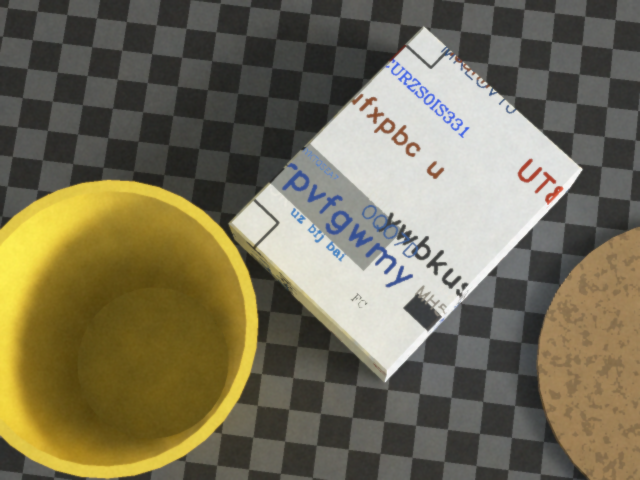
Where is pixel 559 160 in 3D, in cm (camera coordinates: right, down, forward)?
(7.4, -2.5, 44.4)

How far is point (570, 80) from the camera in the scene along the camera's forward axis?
0.479m

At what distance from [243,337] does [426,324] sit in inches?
2.98

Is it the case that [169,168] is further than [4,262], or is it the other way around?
[169,168]

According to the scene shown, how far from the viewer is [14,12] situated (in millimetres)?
487

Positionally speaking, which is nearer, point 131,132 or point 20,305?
point 20,305

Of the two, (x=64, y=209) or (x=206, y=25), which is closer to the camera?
(x=64, y=209)

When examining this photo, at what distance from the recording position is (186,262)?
16.75 inches

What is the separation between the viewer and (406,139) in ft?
1.464

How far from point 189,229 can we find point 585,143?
0.500 feet

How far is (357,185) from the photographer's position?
444mm

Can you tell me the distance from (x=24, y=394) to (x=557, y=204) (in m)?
0.184

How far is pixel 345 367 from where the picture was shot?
46.2 cm

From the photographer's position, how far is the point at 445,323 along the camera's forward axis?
0.464m

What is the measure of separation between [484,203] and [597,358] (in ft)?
0.209

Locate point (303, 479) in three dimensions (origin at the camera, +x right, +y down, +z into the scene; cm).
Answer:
(-0.5, 7.6, 45.6)

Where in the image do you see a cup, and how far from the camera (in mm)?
(119, 328), 462 mm

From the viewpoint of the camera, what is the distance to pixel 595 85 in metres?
0.478
